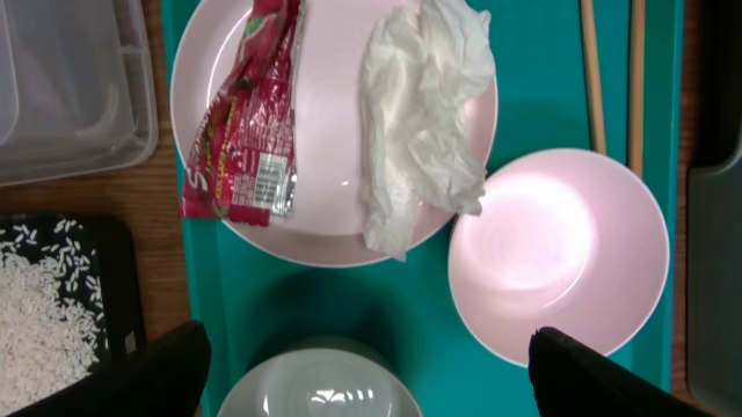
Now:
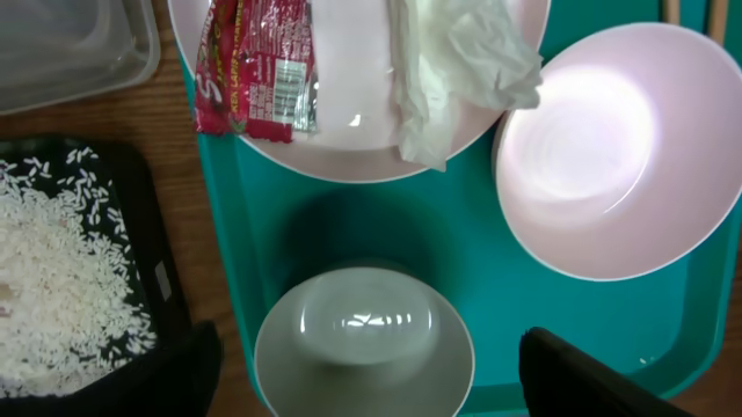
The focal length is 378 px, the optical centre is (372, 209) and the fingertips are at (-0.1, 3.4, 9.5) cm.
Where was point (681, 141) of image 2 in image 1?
[613, 245]
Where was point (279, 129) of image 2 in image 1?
[258, 213]
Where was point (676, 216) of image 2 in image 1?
[612, 309]
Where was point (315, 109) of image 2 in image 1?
[292, 197]
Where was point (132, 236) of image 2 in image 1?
[107, 306]
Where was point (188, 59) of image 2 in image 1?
[181, 151]
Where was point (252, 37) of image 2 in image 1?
[240, 133]
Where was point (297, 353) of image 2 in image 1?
out of view
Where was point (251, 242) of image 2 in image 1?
[222, 318]
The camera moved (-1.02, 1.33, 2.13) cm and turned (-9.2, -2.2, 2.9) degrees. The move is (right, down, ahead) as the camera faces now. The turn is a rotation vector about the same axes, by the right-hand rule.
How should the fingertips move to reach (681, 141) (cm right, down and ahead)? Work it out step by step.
Same point in image 1: (613, 245)
Lens distortion: small
Without the rotation = (613, 245) rotated by (9.2, 2.2, -2.9) degrees = (634, 171)
Disparity in x = 634 − 681 = -47 px
Pixels from centre = 634 − 372 = 262 px
Depth = (focal length × move right − pixels from centre × move ahead) ÷ disparity = (378 × (-1.02) − 262 × 2.13) ÷ (-47) = (-385.56 − 558.06) ÷ (-47) = -943.62 ÷ (-47) = 20.1 cm
Right of the camera ≈ 16.7 cm
Down from the camera ≈ -3.7 cm
From the fingertips = (right, down, depth) − fingertips = (16.7, -3.7, 20.1) − (-0.1, 3.4, 9.5) = (16.8, -7.1, 10.6) cm
Between the fingers? no
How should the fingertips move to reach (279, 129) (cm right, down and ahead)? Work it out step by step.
Same point in image 1: (258, 213)
Lens distortion: small
Without the rotation = (258, 213) rotated by (9.2, 2.2, -2.9) degrees = (271, 158)
Disparity in y = 158 − 129 = 29 px
Pixels from centre = 158 − 209 = -51 px
Depth = (focal length × move down − pixels from centre × move ahead) ÷ disparity = (378 × 1.33 − (-51) × 2.13) ÷ 29 = (502.74 − (-108.63)) ÷ 29 = 611.37 ÷ 29 = 21.1 cm
Right of the camera = (x − centre x) × depth ÷ focal length = (279 − 372) × 21.1 ÷ 378 = -5.2 cm
Down from the camera = (y − centre y) × depth ÷ focal length = (129 − 209) × 21.1 ÷ 378 = -4.5 cm
From the fingertips = (right, down, depth) − fingertips = (-5.2, -4.5, 21.1) − (-0.1, 3.4, 9.5) = (-5.1, -7.9, 11.6) cm
Between the fingers? no
